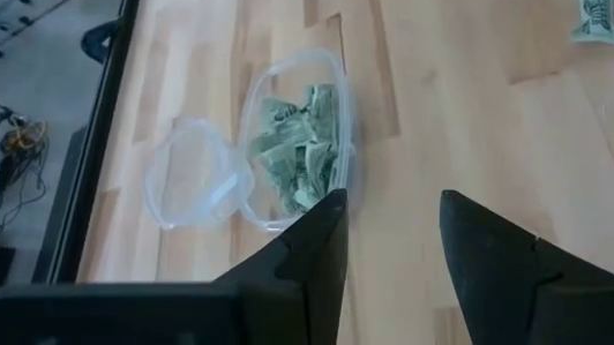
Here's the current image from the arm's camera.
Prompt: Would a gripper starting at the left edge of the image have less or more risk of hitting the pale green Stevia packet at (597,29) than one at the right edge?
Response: less

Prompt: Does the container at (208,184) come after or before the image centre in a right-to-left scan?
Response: after

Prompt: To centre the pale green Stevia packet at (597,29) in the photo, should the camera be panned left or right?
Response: right

